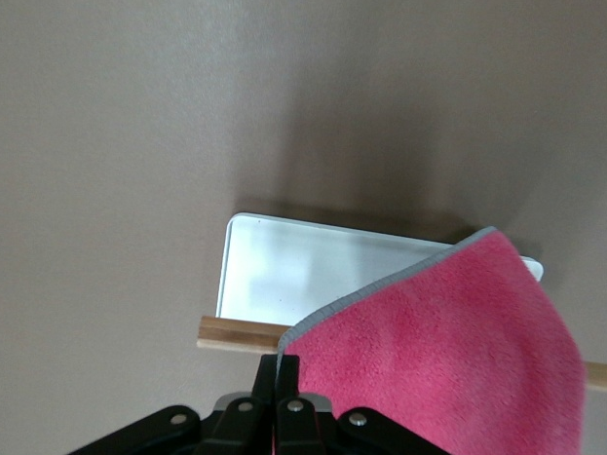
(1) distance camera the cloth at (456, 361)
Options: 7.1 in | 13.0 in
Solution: 7.1 in
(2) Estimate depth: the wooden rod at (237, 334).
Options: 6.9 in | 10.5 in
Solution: 6.9 in
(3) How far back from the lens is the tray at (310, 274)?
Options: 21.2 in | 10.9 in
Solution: 10.9 in
